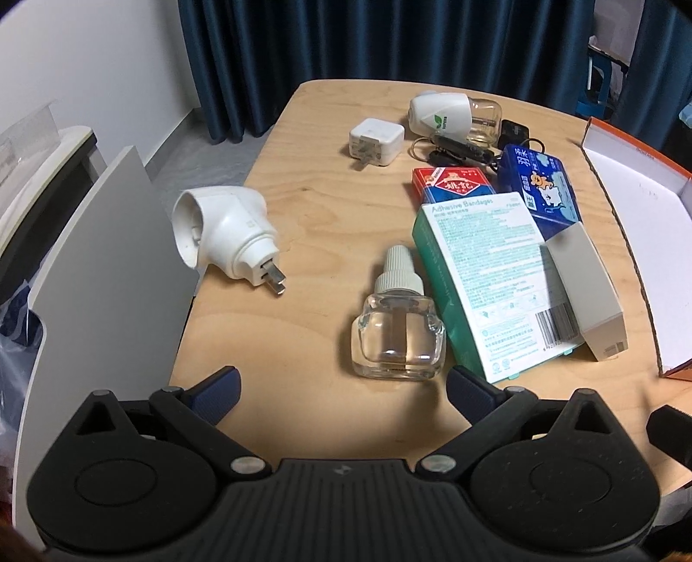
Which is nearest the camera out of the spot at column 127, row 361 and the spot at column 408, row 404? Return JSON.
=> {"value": "spot at column 408, row 404"}
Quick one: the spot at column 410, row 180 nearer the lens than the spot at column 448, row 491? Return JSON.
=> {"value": false}
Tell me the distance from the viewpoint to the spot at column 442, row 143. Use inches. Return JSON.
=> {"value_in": 10.4}
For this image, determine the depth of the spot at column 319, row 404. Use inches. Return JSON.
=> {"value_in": 6.5}
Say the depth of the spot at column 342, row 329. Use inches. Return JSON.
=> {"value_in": 7.4}
